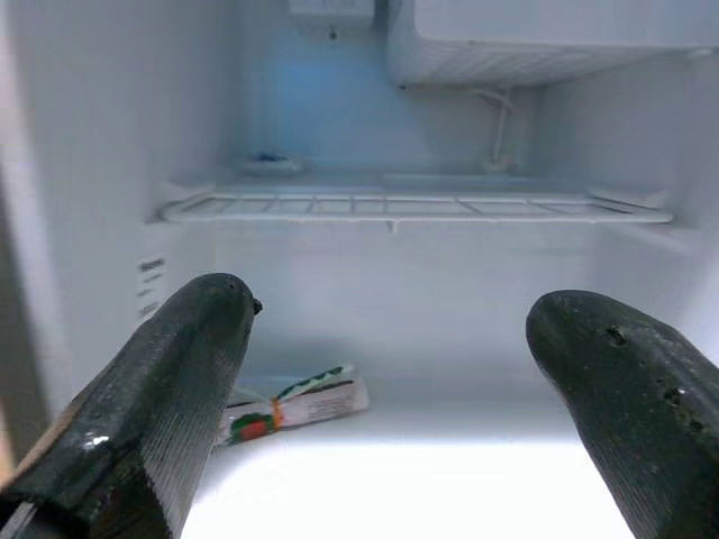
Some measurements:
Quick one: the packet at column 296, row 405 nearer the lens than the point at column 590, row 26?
no
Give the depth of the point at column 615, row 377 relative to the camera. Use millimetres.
73 millimetres
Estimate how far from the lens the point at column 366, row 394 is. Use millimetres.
396 millimetres
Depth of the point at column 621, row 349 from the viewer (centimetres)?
7.3 centimetres
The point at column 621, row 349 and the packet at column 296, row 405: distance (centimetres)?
33.3 centimetres
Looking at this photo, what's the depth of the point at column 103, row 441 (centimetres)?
5.6 centimetres
